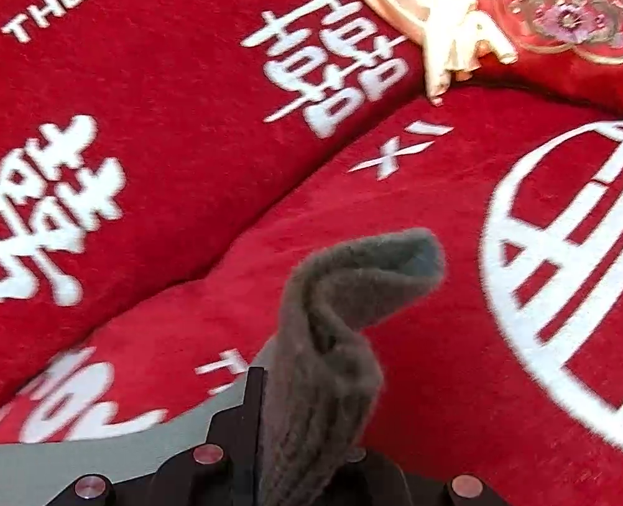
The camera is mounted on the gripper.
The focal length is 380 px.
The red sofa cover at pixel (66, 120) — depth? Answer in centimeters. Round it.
Close to 30 centimeters.
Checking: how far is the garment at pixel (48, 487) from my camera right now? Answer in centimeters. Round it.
Looks like 20 centimeters.
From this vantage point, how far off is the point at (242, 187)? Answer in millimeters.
I'd say 363 millimeters.
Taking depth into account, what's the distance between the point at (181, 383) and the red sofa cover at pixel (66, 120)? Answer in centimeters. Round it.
My estimate is 27 centimeters.
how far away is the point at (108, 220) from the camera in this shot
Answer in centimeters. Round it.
32 centimeters or so.
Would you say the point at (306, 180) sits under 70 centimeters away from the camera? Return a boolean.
True
